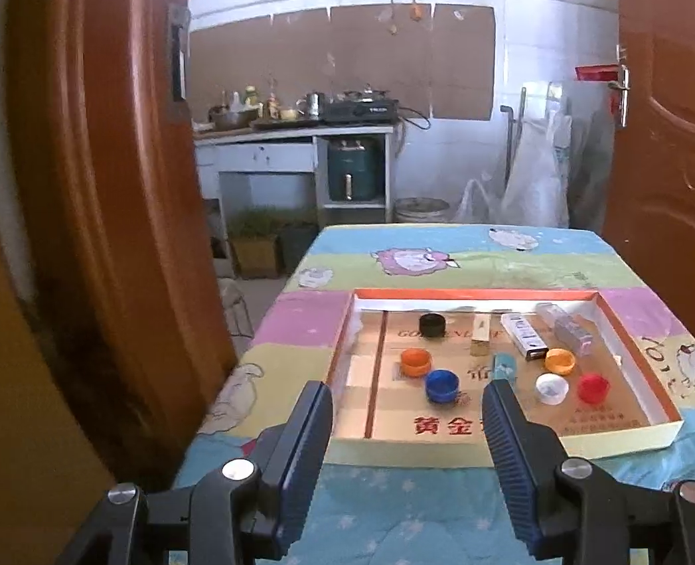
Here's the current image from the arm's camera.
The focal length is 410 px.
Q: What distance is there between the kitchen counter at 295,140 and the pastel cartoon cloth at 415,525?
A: 171.8 cm
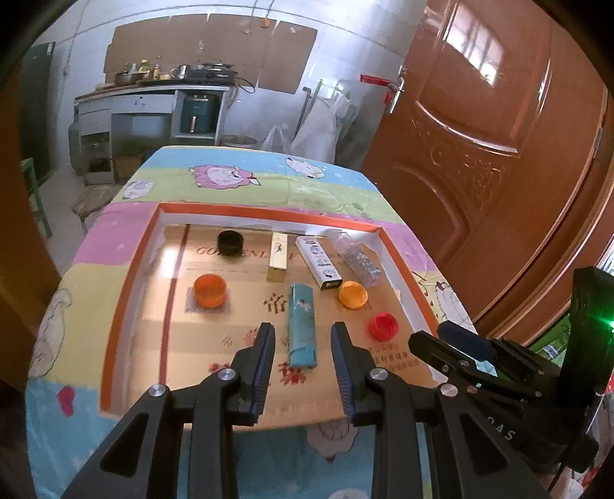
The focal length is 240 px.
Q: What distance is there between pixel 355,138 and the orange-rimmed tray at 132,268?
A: 159.1 cm
